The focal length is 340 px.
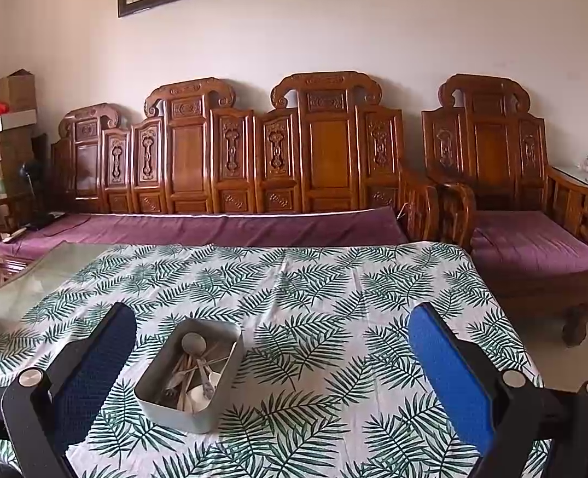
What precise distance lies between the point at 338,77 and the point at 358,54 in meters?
0.16

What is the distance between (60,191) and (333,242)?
68.64 inches

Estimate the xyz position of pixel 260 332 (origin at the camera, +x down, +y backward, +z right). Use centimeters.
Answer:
(18.1, -63.6, -6.3)

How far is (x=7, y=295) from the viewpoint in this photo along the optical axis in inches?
27.87

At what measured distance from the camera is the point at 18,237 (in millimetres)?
1381

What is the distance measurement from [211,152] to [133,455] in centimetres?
145.0

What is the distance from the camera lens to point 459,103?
4.551ft

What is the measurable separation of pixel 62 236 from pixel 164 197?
590mm

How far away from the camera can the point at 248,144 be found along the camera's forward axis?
156.9cm

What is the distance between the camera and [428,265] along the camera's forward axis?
32.40 inches

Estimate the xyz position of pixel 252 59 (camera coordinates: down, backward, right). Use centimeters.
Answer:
(-87.9, -148.3, -19.3)

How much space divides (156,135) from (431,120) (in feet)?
4.61

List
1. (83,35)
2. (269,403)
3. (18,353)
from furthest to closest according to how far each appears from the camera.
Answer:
(83,35) → (18,353) → (269,403)

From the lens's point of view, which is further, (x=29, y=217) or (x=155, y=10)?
(x=29, y=217)

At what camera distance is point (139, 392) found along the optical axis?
42.8 centimetres

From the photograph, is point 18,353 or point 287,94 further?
point 287,94

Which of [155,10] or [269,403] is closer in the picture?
[269,403]

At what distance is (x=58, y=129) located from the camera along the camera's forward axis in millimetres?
1732

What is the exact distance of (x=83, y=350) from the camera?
81 mm

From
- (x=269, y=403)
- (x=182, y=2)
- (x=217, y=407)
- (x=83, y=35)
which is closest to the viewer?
(x=217, y=407)

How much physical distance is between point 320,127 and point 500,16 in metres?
1.16

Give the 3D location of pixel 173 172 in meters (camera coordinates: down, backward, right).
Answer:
(-0.339, -1.648, -0.623)

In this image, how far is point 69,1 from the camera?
4.602ft
